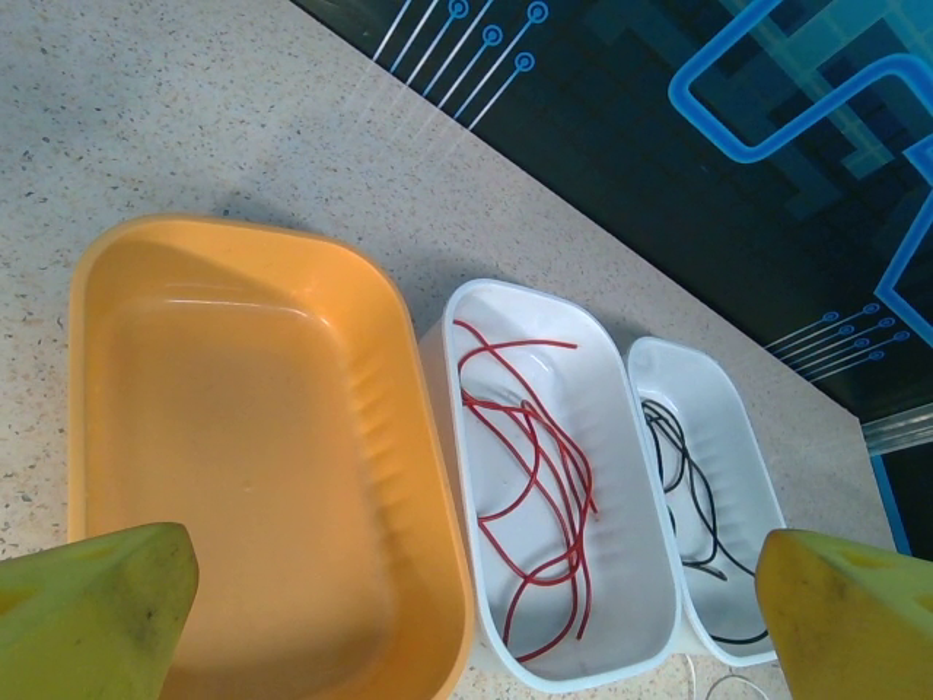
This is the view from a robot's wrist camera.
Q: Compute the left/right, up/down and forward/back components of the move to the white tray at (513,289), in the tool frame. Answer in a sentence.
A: Move the gripper 1.0 inches right, 2.8 inches down and 12.0 inches forward.
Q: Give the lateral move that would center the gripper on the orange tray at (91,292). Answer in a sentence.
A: It's 6.5 inches left.
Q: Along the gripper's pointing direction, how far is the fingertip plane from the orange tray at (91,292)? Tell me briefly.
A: 6.1 inches in the pointing direction.
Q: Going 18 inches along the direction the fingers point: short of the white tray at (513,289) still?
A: no
